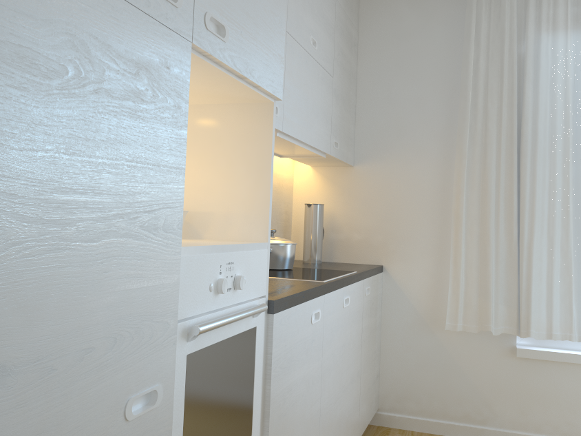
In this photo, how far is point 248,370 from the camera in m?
1.70

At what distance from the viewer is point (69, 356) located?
0.93 m

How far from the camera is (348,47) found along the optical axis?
3557 millimetres

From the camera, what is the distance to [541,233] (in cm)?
337

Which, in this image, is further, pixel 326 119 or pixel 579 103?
pixel 579 103

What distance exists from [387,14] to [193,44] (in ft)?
9.05

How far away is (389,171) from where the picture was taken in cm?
373

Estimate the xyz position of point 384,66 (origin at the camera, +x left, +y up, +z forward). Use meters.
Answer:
(-0.58, 0.94, 3.75)

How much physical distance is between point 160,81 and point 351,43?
2.68 metres

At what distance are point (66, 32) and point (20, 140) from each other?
0.19 m

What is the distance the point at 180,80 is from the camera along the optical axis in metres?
1.22

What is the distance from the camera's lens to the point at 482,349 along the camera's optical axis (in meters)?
3.55

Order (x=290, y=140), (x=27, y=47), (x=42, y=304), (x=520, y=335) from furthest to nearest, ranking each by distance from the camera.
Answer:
1. (x=520, y=335)
2. (x=290, y=140)
3. (x=42, y=304)
4. (x=27, y=47)

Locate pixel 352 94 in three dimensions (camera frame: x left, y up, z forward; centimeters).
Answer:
(-38, 75, 371)

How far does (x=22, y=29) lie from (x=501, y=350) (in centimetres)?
329

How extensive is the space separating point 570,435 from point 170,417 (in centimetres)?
289

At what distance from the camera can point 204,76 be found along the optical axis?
1521mm

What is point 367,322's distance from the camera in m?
3.31

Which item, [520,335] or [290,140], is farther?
[520,335]

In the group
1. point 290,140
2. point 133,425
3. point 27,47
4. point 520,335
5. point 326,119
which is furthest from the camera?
point 520,335

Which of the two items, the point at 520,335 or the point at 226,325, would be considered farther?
the point at 520,335

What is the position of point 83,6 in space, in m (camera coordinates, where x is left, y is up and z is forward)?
(0.32, 0.33, 0.91)

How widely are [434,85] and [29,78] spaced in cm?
315
